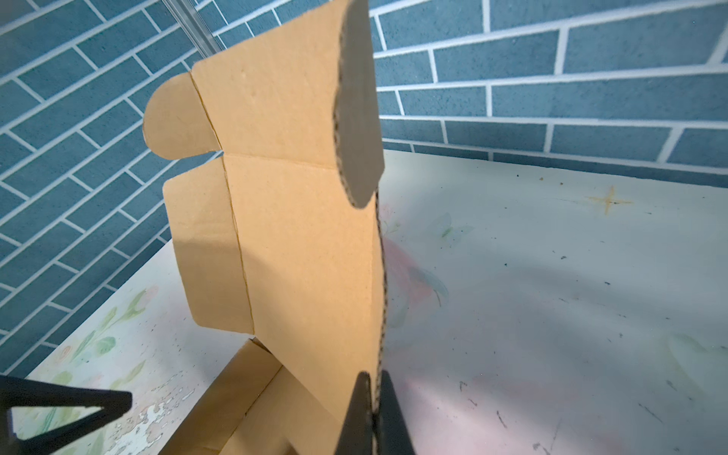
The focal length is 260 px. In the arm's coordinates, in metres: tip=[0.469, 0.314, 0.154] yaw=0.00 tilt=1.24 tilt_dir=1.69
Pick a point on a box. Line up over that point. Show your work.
Box: at (274, 222)
Going straight down, the gripper lands at: (432, 440)
Offset right in the image ≈ -0.058 m
Offset up in the image ≈ 0.091 m
Image right, in the arm's axes = (cos(yaw), sin(yaw)) = (cos(0.00), sin(0.00)) = (1.000, 0.000)
Image up, in the arm's axes = (-sin(yaw), cos(yaw)) = (0.000, 1.000)
Move = offset right · image right + offset up · image up = -0.058 · (1.000, 0.000) + 0.091 · (0.000, 1.000) = (-0.058, 0.091) m
Goal = tip + move = (0.469, 0.314) + (-0.058, 0.091) = (0.411, 0.405) m
Length of the move = √((-0.058)² + 0.091²) = 0.108 m
Lined up before moving (within 0.02 m)? 0.108 ≥ 0.02, so no
